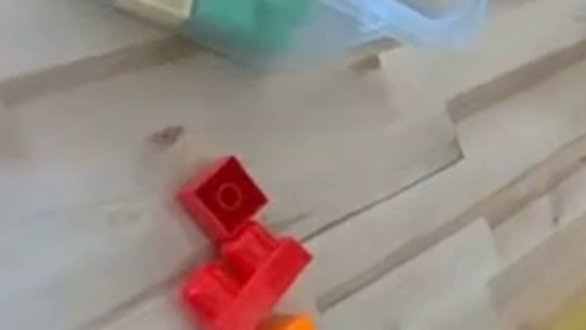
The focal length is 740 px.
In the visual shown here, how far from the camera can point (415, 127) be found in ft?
1.617

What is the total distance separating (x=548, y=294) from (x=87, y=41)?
0.370 metres

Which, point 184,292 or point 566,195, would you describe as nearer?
point 184,292

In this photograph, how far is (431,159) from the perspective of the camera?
497 mm

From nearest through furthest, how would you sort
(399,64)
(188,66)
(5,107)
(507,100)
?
(5,107)
(188,66)
(399,64)
(507,100)

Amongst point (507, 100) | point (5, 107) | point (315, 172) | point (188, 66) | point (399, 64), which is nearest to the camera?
point (5, 107)

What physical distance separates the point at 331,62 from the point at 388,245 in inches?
4.72

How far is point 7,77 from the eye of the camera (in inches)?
14.50

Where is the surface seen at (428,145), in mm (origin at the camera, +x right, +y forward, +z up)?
(93, 497, 13)

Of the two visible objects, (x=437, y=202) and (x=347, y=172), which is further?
(x=437, y=202)

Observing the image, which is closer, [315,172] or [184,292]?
[184,292]

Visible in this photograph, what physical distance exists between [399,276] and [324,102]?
12.1cm

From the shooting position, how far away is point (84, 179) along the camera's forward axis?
379 mm

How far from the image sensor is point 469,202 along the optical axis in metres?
0.511

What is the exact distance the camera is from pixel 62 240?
36.9cm

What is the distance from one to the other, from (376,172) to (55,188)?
192 mm

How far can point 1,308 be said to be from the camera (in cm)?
35.1

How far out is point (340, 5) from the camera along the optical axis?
0.294m

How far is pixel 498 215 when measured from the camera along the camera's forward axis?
0.525m

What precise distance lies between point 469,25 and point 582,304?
336mm

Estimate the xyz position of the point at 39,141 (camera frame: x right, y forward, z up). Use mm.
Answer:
(-115, 371, 10)

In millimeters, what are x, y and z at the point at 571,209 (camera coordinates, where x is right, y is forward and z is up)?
(226, 569, -35)

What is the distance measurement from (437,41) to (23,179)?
0.654 feet
